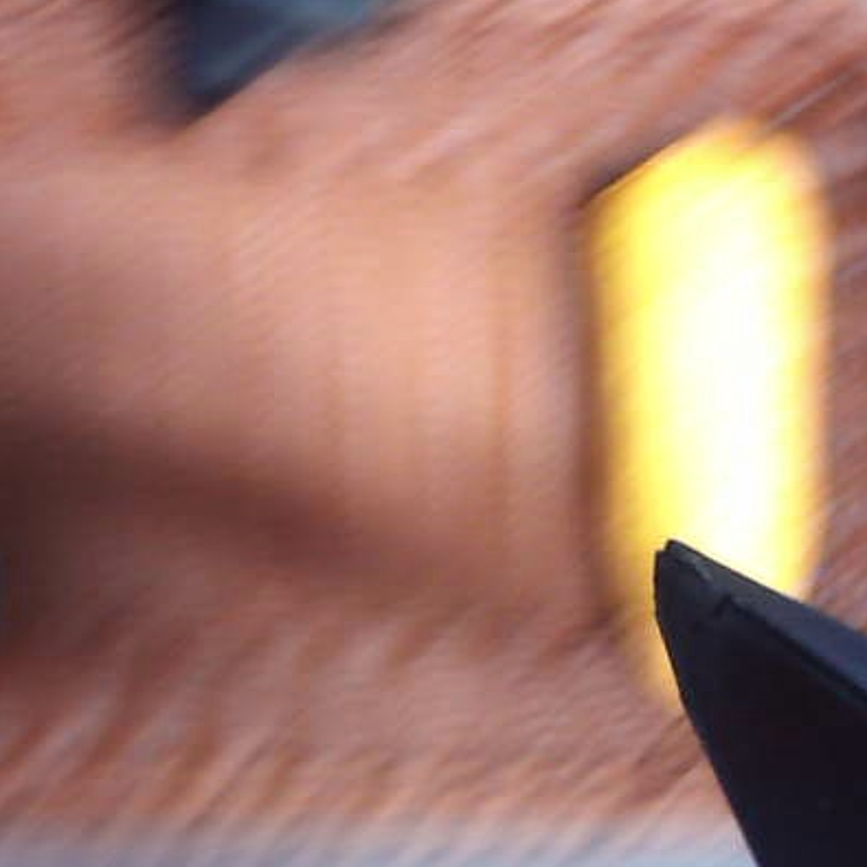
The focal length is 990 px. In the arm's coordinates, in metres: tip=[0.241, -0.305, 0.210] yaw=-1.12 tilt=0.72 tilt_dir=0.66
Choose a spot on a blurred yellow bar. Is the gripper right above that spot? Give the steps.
Blurred yellow bar: at (705, 378)
Where the gripper would land: (425, 655)
Gap right in the picture ≈ 0.071 m
Gap up in the picture ≈ 0.060 m
Picture right, in the arm's axes = (cos(yaw), sin(yaw)) = (cos(-1.12), sin(-1.12)) = (0.436, -0.900)
Picture up, in the arm's axes = (-sin(yaw), cos(yaw)) = (0.900, 0.436)
Move = gap right × picture right + gap up × picture up = 0.071 × (0.436, -0.900) + 0.060 × (0.900, 0.436) = (0.085, -0.038) m
Target = tip + move = (0.241, -0.305) + (0.085, -0.038) = (0.326, -0.343) m
Length of the move = √(0.085² + (-0.038)²) = 0.093 m
Lined up (within 0.02 m)? 0.093 ≥ 0.02, so no
